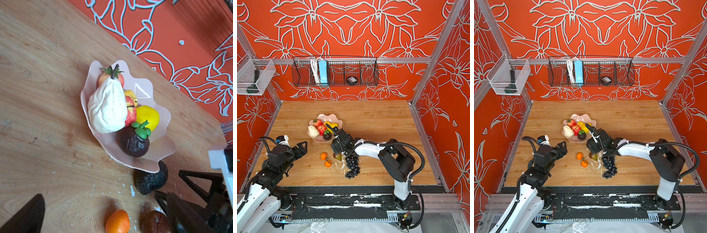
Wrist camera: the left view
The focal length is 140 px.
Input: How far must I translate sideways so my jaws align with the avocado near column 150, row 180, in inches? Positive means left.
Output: -3.6
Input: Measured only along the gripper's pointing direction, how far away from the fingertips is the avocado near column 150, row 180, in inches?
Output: 5.3
